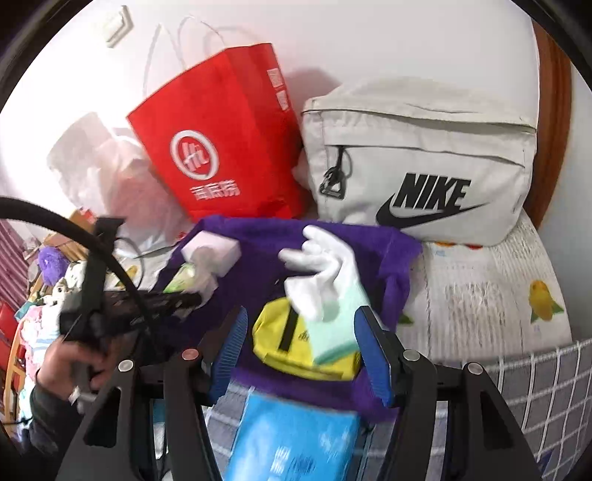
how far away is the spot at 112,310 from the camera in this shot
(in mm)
Approximately 150 mm
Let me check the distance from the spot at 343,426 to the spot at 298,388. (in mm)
Approximately 60 mm
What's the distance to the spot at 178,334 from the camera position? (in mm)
Approximately 246 mm
